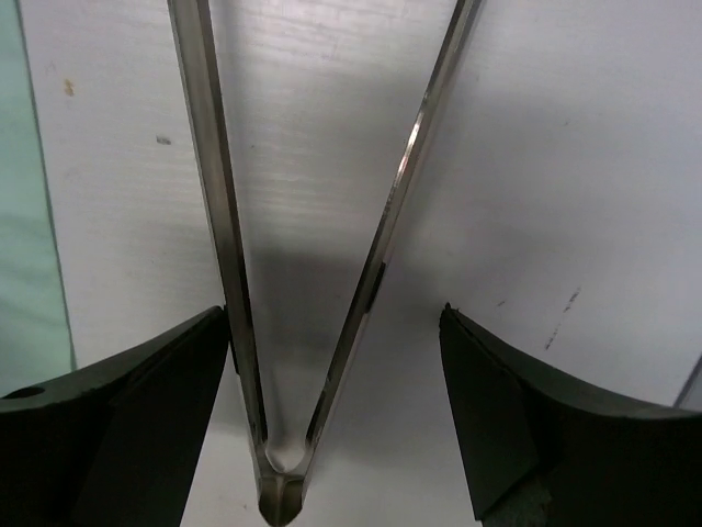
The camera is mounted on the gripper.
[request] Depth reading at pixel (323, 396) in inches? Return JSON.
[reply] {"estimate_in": 6.5}
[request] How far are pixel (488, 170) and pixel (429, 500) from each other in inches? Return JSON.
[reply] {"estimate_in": 5.7}
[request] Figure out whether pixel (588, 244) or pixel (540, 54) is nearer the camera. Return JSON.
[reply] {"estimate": "pixel (540, 54)"}
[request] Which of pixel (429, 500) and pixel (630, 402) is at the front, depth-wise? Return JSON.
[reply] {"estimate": "pixel (630, 402)"}
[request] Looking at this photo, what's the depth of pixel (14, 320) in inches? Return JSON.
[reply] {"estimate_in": 6.0}
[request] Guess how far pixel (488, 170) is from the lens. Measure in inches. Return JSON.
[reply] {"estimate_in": 5.1}
